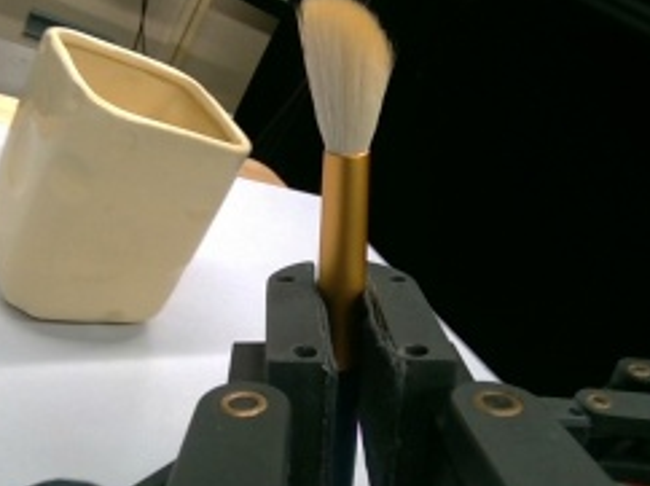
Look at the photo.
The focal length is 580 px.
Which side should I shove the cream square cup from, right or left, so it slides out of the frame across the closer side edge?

right

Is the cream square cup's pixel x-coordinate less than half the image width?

yes

